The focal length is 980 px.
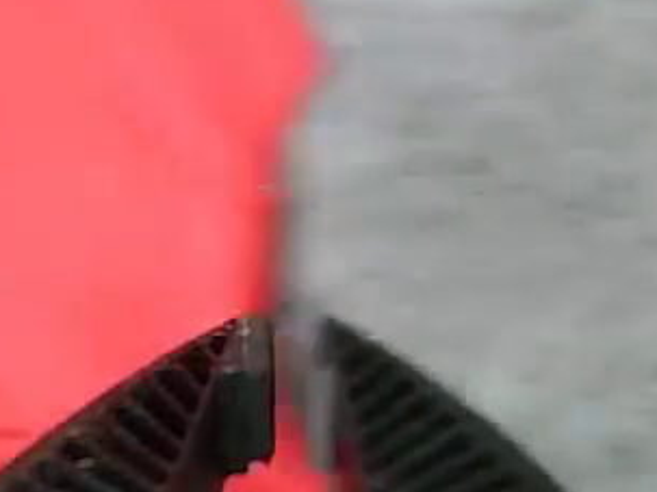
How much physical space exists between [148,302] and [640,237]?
74mm

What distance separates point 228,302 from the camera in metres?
0.150

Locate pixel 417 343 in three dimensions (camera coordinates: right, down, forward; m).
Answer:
(0.014, 0.015, 0.155)

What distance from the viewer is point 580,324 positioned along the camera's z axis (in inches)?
6.04

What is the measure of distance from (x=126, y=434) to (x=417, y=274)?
0.060 meters

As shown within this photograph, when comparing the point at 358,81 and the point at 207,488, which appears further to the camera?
the point at 358,81

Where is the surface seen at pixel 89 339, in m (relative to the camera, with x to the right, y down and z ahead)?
(-0.036, 0.014, 0.152)

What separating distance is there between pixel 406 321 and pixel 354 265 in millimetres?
12

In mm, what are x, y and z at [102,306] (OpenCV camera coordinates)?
(-34, 9, 151)

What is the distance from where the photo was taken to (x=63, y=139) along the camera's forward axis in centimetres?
14.3

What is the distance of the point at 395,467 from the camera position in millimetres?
100

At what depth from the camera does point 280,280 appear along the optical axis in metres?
0.152

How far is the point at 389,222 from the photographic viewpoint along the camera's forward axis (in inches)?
5.83

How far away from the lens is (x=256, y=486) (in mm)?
153

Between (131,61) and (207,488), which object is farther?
(131,61)

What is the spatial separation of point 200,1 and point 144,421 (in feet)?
0.199

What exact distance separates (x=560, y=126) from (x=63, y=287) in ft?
0.255

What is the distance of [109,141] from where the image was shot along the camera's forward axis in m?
0.144

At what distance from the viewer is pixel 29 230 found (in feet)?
0.485

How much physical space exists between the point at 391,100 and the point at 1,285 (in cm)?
6.5

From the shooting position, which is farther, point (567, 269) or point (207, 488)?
point (567, 269)
